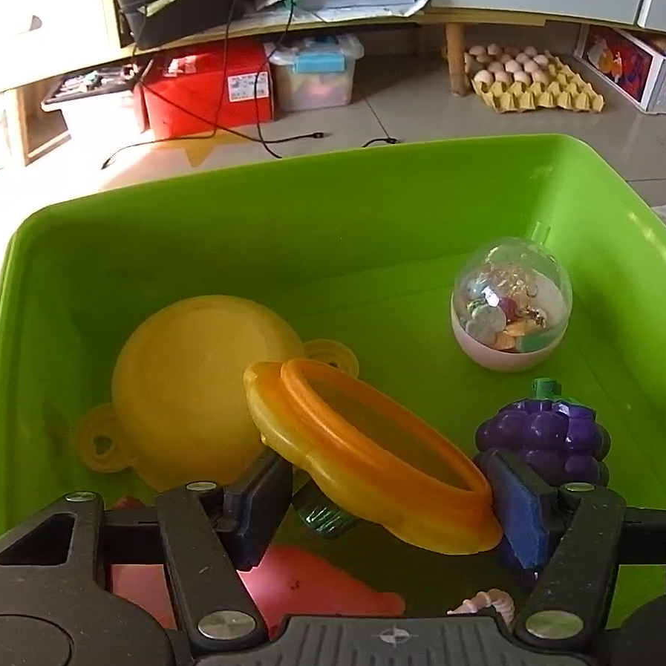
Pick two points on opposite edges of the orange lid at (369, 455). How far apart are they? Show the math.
Actual size: about 7.2 cm
Endpoints: (248, 367), (495, 546)
Size in the image = sqrt((495 - 248)^2 + (546 - 367)^2) = 305 px
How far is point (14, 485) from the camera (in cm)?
12.1
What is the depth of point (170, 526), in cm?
8.4
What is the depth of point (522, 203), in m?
0.262
